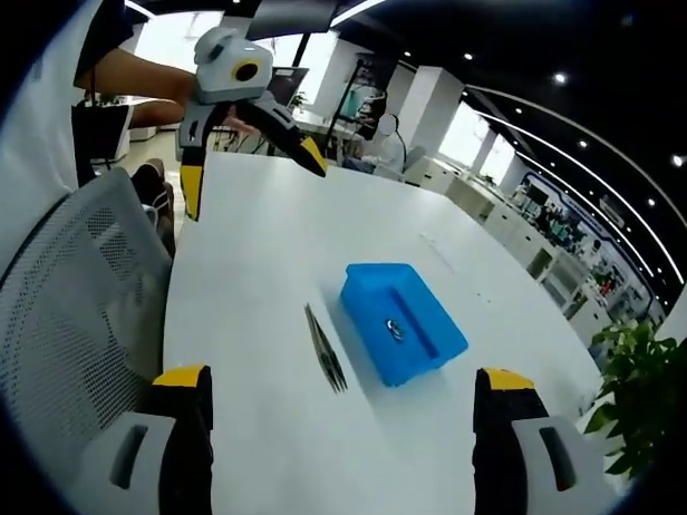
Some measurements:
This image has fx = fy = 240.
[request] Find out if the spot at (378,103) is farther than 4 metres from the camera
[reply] no
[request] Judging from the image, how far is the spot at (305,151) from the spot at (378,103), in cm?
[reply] 265.1 centimetres
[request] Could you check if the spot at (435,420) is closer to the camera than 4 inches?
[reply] no
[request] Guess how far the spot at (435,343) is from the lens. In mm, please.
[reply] 313 millimetres
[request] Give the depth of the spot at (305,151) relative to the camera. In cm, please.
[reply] 24.1 centimetres
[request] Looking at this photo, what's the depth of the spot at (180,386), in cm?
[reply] 7.2 centimetres
